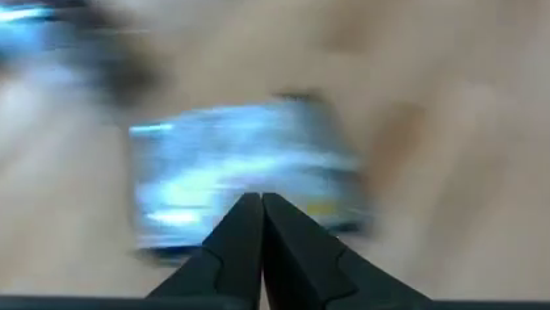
please estimate depth for the spot at (521, 95)
I need it in centimeters. Leave out the unit.
Answer: 36.5
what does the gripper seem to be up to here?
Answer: It seems to be moving in to pick up the shiny, silvery item, though the blur makes it hard to be sure.
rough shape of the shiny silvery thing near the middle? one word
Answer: Rectangular
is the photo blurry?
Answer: Yes, everything beyond the gripper is badly blurred.
